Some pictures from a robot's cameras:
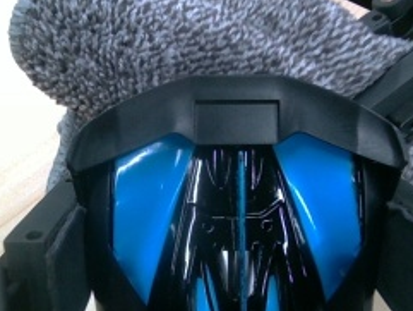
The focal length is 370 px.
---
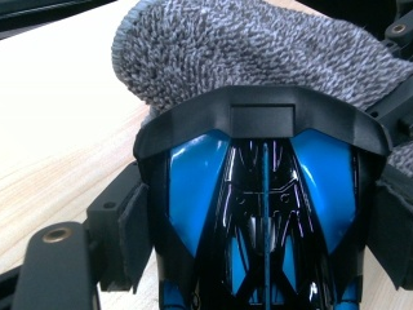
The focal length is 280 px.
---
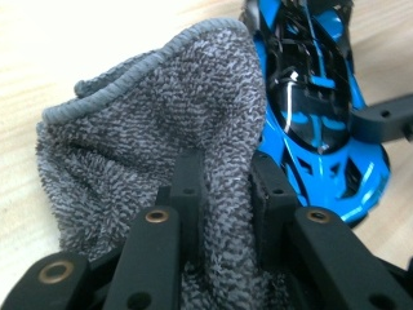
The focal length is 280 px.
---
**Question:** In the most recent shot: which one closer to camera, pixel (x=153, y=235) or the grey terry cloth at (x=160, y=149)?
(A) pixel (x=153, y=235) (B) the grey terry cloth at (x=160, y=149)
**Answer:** (A)

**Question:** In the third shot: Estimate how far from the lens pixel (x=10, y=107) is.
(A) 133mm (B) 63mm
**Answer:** (A)

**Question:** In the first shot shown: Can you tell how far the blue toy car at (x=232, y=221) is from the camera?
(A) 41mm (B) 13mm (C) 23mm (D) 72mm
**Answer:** (D)

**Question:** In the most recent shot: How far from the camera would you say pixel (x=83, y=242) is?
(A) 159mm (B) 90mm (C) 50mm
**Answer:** (B)

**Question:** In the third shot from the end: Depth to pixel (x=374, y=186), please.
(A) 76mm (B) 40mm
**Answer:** (A)

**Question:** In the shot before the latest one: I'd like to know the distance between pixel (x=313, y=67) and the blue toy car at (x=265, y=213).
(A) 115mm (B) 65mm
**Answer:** (B)

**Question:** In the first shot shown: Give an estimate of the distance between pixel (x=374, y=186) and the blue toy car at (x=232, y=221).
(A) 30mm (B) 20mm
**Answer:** (A)

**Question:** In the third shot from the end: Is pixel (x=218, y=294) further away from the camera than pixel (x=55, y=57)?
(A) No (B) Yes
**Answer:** (A)

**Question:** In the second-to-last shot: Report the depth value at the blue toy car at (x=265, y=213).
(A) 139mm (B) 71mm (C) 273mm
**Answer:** (B)

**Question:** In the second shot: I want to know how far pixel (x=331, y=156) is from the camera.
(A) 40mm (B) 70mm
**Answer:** (B)

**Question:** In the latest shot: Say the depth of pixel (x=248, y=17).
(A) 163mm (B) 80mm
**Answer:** (A)

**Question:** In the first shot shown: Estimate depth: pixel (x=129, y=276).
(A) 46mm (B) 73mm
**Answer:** (B)

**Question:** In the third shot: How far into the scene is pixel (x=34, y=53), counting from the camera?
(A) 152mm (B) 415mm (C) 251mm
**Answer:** (A)

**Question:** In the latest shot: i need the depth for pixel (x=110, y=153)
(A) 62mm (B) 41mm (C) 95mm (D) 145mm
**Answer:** (C)

